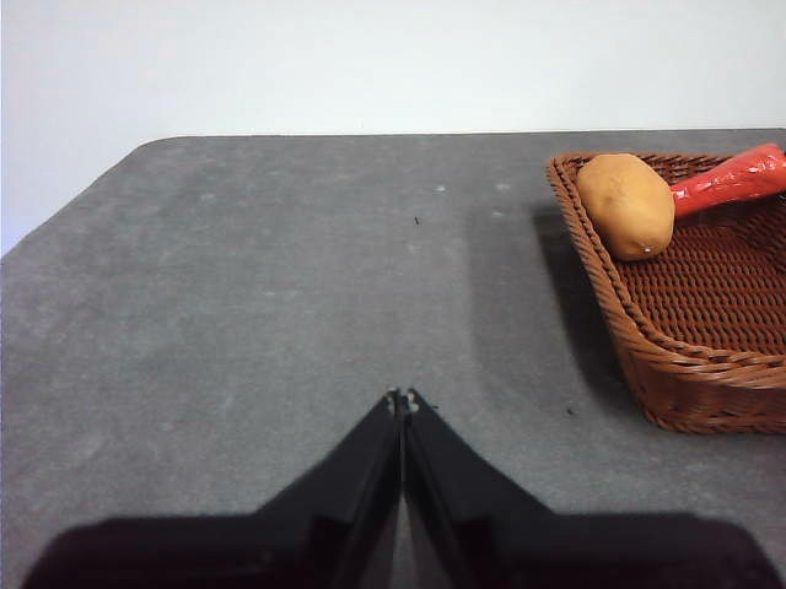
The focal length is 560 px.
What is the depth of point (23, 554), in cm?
22.9
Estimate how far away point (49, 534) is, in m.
0.237
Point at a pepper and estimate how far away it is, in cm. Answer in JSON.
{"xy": [752, 174], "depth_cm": 41.9}
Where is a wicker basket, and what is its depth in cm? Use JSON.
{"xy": [694, 313], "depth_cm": 35.7}
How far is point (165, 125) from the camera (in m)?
0.709
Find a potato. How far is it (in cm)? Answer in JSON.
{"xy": [626, 199], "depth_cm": 38.3}
